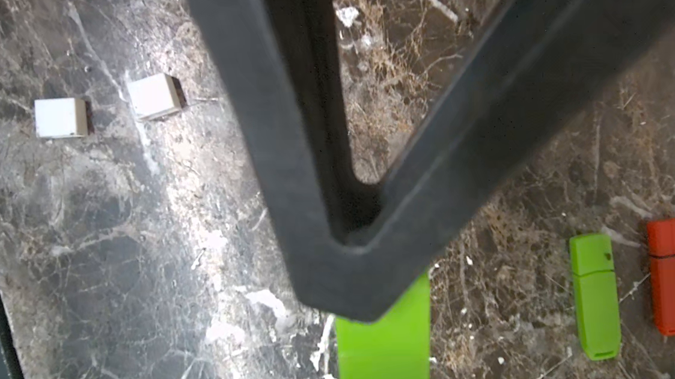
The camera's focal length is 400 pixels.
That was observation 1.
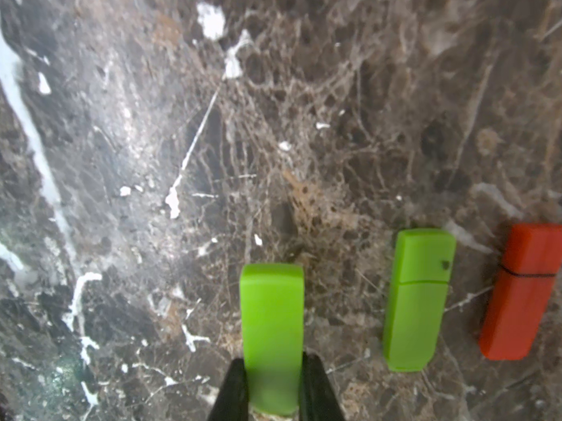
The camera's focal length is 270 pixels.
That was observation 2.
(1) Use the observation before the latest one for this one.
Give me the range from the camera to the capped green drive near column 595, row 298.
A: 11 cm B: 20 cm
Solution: B
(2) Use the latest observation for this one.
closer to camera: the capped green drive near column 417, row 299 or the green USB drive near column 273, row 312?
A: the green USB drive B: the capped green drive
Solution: A
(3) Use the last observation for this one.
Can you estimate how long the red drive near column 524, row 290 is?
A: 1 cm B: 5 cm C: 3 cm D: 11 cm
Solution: B
